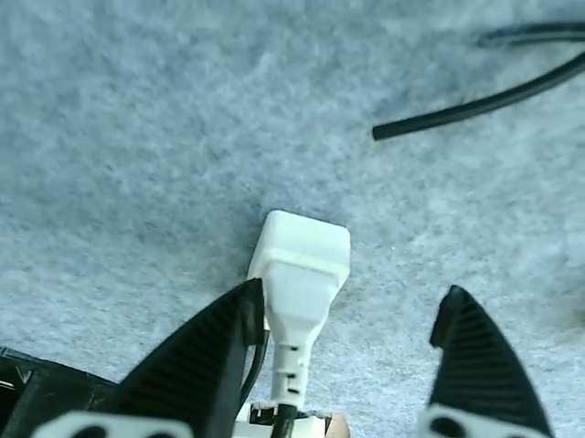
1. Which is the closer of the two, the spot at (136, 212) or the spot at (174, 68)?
the spot at (174, 68)
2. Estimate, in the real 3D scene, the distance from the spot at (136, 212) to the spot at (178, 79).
2.1 in
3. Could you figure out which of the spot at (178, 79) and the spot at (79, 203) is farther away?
the spot at (79, 203)
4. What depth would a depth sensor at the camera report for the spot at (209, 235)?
5.9 in
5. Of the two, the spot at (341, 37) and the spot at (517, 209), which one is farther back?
the spot at (517, 209)
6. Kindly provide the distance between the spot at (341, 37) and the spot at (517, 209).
3.1 in
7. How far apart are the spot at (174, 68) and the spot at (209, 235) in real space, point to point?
2.4 in
